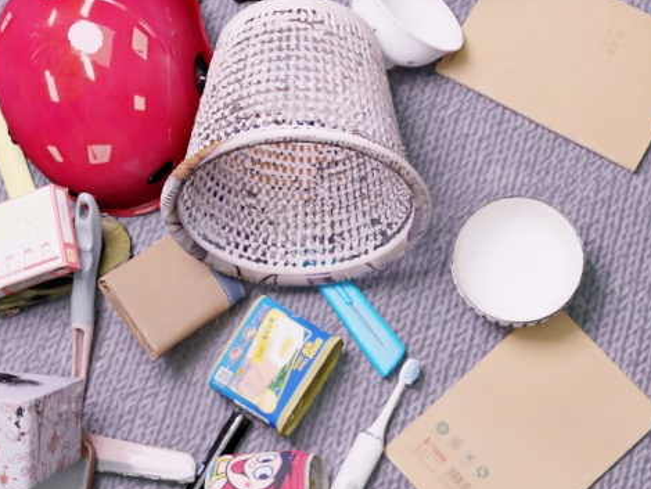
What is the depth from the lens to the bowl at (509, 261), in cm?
113.8
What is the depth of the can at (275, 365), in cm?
114.0
